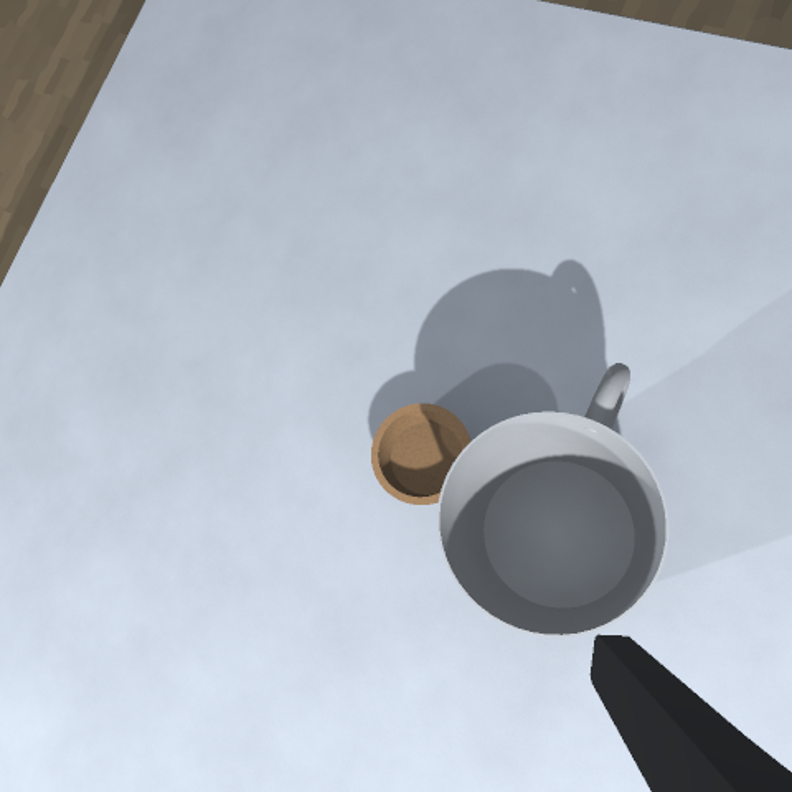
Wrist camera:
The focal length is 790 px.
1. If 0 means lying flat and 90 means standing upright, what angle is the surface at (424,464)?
approximately 0 deg
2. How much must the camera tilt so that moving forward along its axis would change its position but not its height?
approximately 71 deg
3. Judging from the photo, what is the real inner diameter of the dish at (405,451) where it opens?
approximately 1.8 inches
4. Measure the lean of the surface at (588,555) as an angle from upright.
approximately 90 deg
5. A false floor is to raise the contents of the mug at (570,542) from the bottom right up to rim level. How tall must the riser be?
approximately 3.4 inches
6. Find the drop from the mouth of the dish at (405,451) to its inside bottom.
approximately 0.7 inches
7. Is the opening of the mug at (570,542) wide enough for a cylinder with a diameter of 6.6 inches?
no
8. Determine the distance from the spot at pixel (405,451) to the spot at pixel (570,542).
approximately 3.9 inches
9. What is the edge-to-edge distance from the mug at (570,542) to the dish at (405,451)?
approximately 0.4 inches
